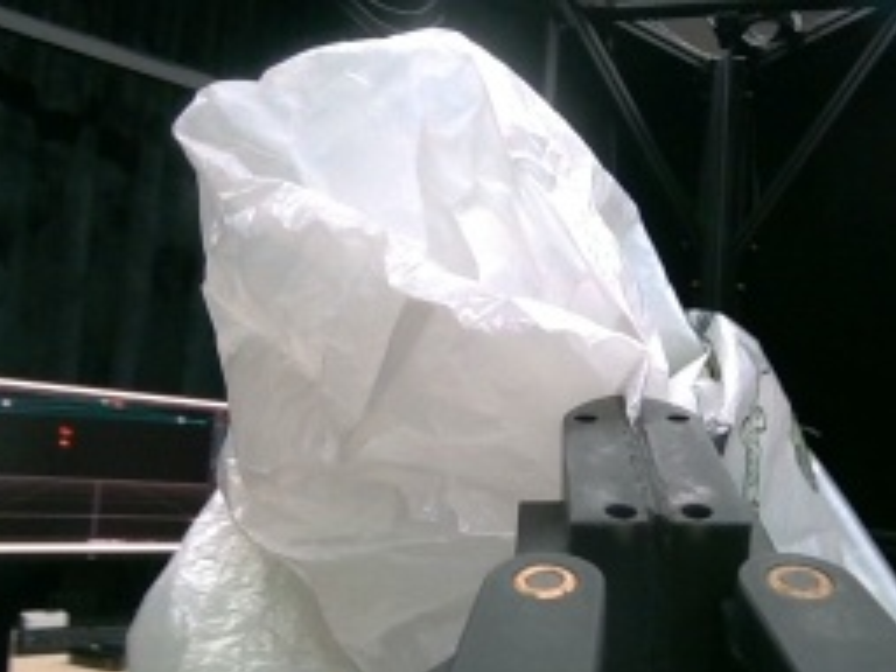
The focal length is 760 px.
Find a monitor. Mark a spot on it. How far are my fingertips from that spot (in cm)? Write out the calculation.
Where the fingertips would meet: pixel (615, 472), depth ≈ 11.4 cm
Monitor: pixel (61, 467), depth ≈ 155.9 cm
Ahead = object depth - fingertip depth = 155.9 - 11.4 = 144.5 cm
Right of the fingertips ≈ -102.2 cm
Down from the fingertips ≈ 8.5 cm
Total distance = √(ahead² + right² + down²) = √(144.5² + (-102.2)² + 8.5²) = 177.2 cm
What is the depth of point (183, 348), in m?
1.92
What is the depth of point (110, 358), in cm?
183.0
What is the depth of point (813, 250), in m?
1.51
